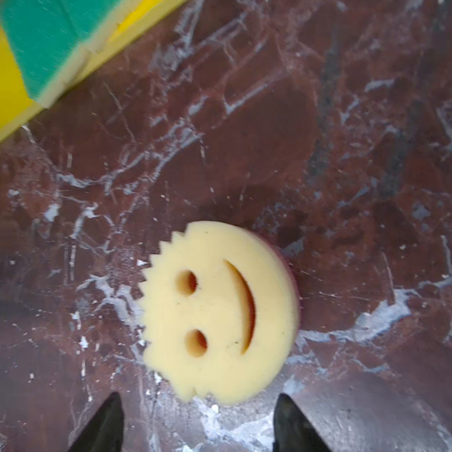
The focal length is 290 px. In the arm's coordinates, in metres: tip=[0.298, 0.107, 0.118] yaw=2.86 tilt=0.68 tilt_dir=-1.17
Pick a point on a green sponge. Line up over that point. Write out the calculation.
Green sponge: at (51, 53)
Spot straight below the gripper: (252, 343)
Gap right in the picture ≈ -0.177 m
Gap up in the picture ≈ 0.209 m
Picture right, in the arm's axes = (cos(yaw), sin(yaw)) = (cos(2.86), sin(2.86)) = (-0.961, 0.278)
Picture up, in the arm's axes = (-sin(yaw), cos(yaw)) = (-0.278, -0.961)
Move = gap right × picture right + gap up × picture up = -0.177 × (-0.961, 0.278) + 0.209 × (-0.278, -0.961) = (0.112, -0.250) m
Goal = tip + move = (0.298, 0.107) + (0.112, -0.250) = (0.410, -0.143) m
Distance to move = √(0.112² + (-0.250)²) = 0.274 m
Lined up already (within 0.02 m)? 0.274 ≥ 0.02, so no
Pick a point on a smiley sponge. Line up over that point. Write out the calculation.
Smiley sponge: at (220, 301)
Spot straight below the gripper: (252, 343)
Gap right in the picture ≈ -0.019 m
Gap up in the picture ≈ 0.020 m
Picture right, in the arm's axes = (cos(yaw), sin(yaw)) = (cos(2.86), sin(2.86)) = (-0.961, 0.278)
Picture up, in the arm's axes = (-sin(yaw), cos(yaw)) = (-0.278, -0.961)
Move = gap right × picture right + gap up × picture up = -0.019 × (-0.961, 0.278) + 0.020 × (-0.278, -0.961) = (0.013, -0.025) m
Goal = tip + move = (0.298, 0.107) + (0.013, -0.025) = (0.311, 0.082) m
Distance to move = √(0.013² + (-0.025)²) = 0.028 m
Lined up already (within 0.02 m)? 0.028 ≥ 0.02, so no
